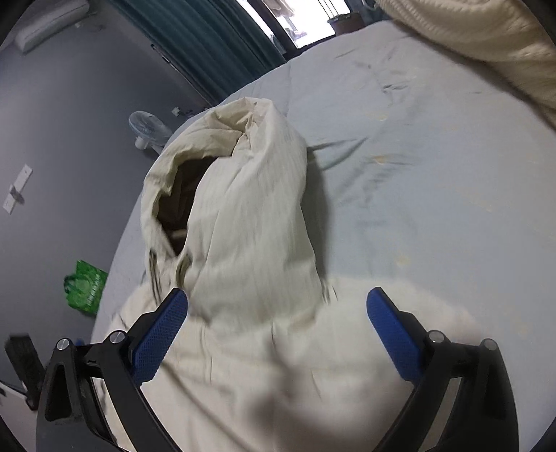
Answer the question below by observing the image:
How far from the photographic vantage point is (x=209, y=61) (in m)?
1.68

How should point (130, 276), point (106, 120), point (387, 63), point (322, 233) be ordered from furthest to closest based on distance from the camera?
point (106, 120) > point (130, 276) > point (387, 63) > point (322, 233)

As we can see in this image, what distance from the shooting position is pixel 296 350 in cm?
14.5

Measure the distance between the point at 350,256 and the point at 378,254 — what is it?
27mm

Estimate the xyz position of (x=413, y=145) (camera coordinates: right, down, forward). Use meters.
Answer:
(0.162, -0.097, 0.219)

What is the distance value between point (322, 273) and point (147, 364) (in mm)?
170

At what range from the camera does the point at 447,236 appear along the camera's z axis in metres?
0.16

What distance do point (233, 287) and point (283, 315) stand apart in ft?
0.15

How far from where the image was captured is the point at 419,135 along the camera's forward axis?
0.22 meters

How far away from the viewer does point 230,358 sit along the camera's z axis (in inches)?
6.96

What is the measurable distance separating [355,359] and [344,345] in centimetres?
1.3

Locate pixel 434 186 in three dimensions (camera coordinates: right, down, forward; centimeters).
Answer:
(15.9, -4.1, 18.5)

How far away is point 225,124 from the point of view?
0.33 meters

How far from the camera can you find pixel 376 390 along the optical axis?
10.9 centimetres

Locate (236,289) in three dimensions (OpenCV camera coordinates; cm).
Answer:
(-3.2, 5.0, 16.8)

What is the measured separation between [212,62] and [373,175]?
2.27 m

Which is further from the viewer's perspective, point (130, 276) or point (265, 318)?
point (130, 276)

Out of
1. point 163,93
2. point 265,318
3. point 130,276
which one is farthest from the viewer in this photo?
point 163,93

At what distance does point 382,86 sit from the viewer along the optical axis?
0.30m

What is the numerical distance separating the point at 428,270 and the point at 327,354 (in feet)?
0.36

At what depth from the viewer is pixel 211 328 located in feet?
0.64

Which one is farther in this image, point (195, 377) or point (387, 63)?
point (387, 63)

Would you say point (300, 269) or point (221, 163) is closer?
point (300, 269)
